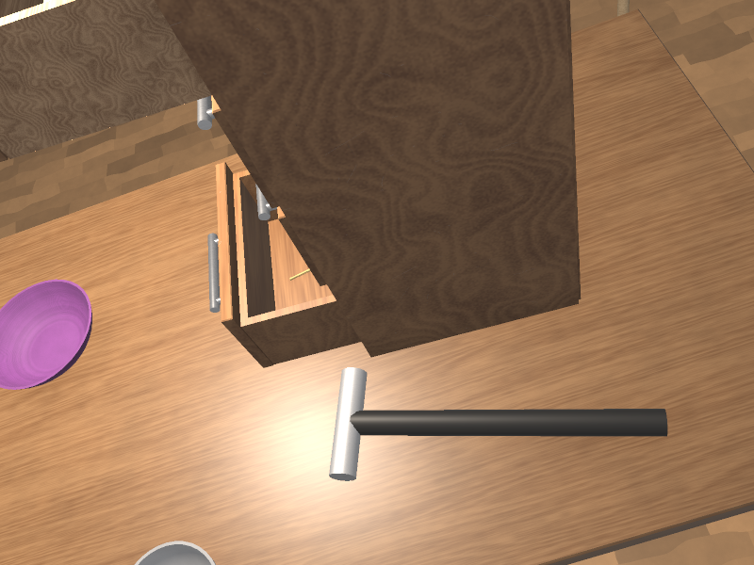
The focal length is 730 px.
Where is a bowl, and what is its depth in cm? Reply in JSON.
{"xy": [42, 332], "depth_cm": 91.0}
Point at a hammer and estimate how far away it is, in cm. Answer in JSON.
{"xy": [471, 423], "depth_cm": 68.8}
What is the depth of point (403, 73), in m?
0.466
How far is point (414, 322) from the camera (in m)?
0.731
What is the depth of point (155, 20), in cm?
42.6
